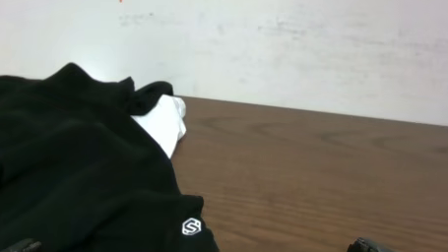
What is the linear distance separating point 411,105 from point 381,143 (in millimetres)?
141

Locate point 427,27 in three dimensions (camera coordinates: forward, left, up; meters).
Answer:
(0.571, -0.340, 0.165)

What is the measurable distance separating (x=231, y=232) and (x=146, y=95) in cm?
26.6

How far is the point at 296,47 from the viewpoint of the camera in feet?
1.921

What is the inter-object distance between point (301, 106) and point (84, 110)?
406 millimetres

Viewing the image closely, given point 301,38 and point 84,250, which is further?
point 301,38

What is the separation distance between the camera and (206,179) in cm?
40.3

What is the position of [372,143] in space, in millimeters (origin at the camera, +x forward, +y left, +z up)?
(548, -244, -31)

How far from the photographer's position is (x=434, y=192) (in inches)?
17.51

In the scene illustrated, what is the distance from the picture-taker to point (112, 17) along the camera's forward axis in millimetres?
560

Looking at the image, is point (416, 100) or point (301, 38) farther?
point (416, 100)

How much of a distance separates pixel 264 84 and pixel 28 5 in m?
0.447

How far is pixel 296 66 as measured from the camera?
1.969 feet

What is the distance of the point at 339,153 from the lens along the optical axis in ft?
1.661

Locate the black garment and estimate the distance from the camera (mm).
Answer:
[8,181], 267 mm

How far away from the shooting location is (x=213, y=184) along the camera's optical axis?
1.294ft

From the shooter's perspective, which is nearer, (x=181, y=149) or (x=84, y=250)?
(x=84, y=250)

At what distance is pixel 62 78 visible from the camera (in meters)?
0.438
